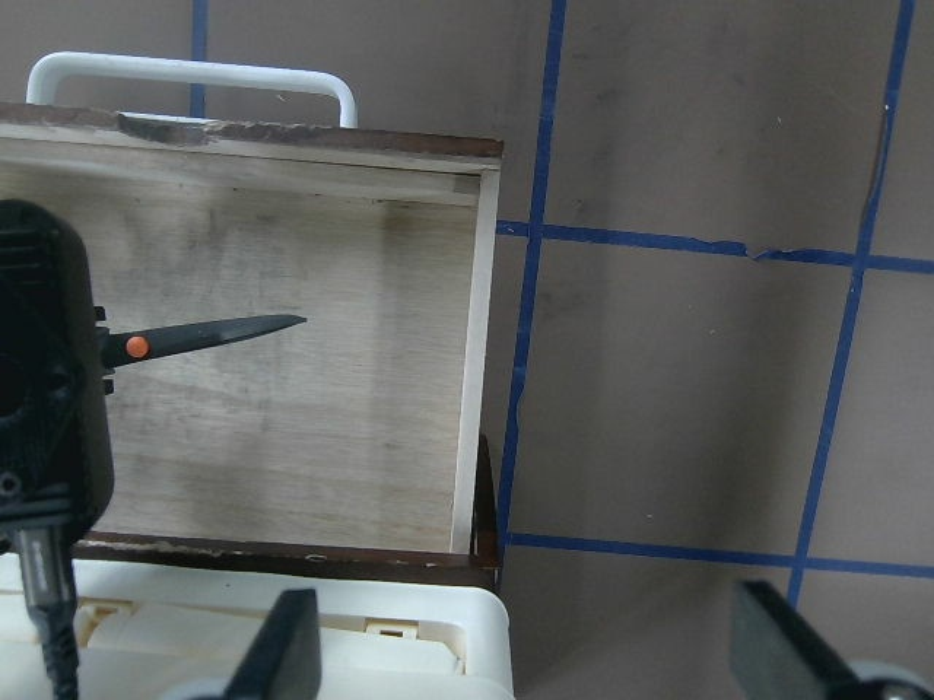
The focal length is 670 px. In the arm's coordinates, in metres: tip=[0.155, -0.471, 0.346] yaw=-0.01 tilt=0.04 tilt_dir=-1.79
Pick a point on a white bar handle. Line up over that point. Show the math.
White bar handle: at (63, 64)
Spot straight below the gripper: (491, 367)
Gap right in the picture ≈ -0.218 m
Gap up in the picture ≈ 0.182 m
Picture right, in the arm's axes = (cos(yaw), sin(yaw)) = (cos(-0.01), sin(-0.01)) = (1.000, -0.010)
Picture up, in the arm's axes = (-sin(yaw), cos(yaw)) = (0.010, 1.000)
Move = gap right · picture right + gap up · picture up = -0.218 · (1.000, -0.010) + 0.182 · (0.010, 1.000) = (-0.216, 0.184) m
Target = tip + move = (0.155, -0.471) + (-0.216, 0.184) = (-0.061, -0.287) m
Distance to move = √((-0.216)² + 0.184²) = 0.284 m
Already lined up (within 0.02 m)? 0.284 ≥ 0.02, so no
